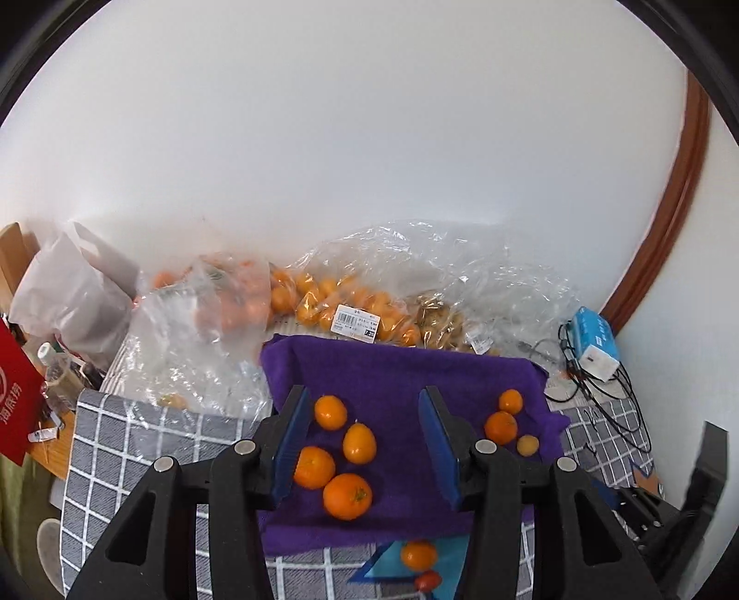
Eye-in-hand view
- I want the one farther from the camera, the blue-and-white box at x=596, y=344 or the purple cloth at x=393, y=369.
- The blue-and-white box
- I want the one farther from the camera, the small yellow fruit at x=527, y=446 or the spot at pixel x=480, y=272.
- The spot at pixel x=480, y=272
- I want the one farther from the camera, the spot at pixel x=170, y=460 or the spot at pixel x=216, y=261.
- The spot at pixel x=216, y=261
